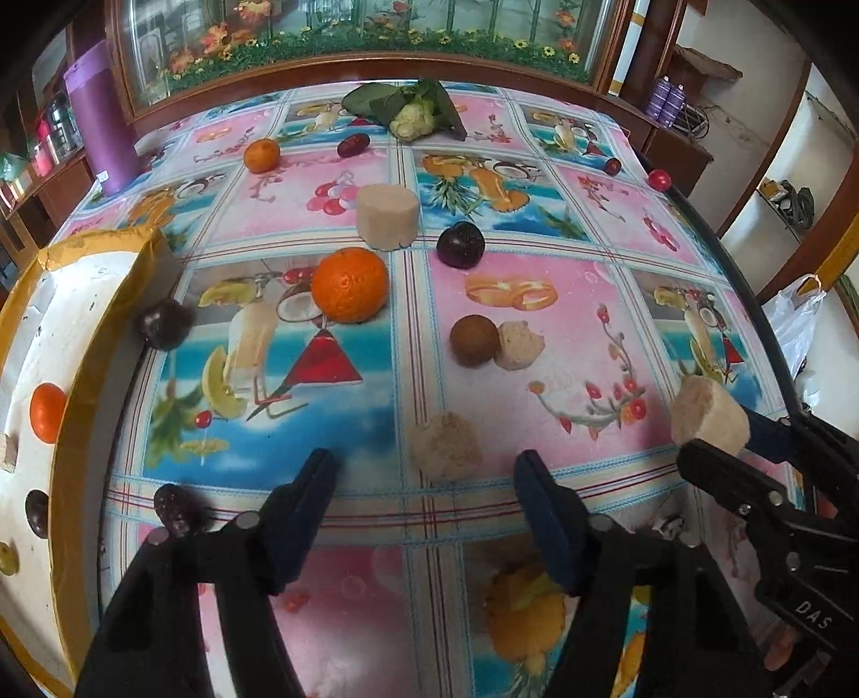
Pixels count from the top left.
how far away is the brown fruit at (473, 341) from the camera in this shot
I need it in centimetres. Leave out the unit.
13.2
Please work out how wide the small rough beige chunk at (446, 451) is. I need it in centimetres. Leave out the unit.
2.4
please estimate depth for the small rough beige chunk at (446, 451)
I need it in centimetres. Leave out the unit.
11.1
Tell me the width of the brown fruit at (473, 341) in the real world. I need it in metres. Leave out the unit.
0.021
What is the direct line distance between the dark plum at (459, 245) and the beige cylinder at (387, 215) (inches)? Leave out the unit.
1.6
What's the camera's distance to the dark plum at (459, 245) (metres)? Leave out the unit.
0.160
